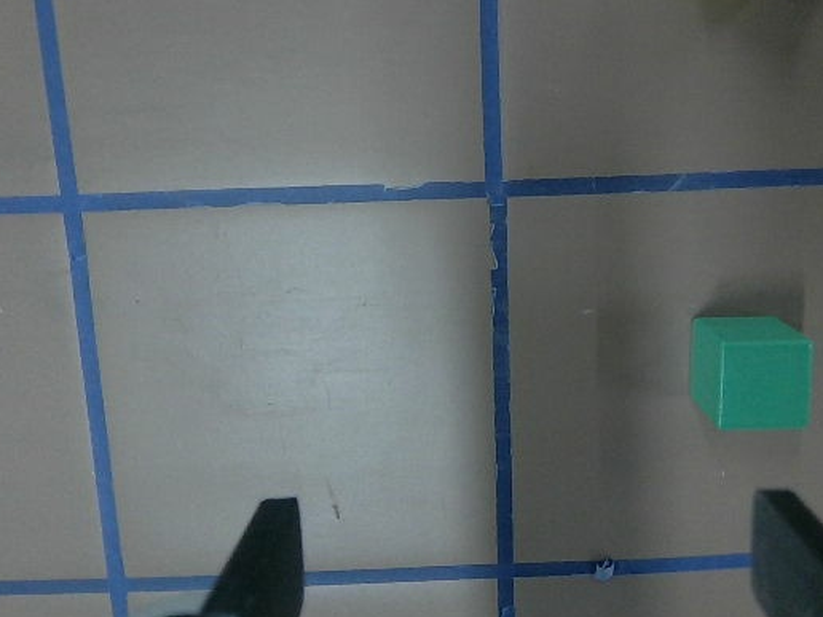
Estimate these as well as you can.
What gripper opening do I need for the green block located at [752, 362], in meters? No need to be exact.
0.07
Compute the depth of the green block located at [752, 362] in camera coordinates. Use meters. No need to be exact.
0.39
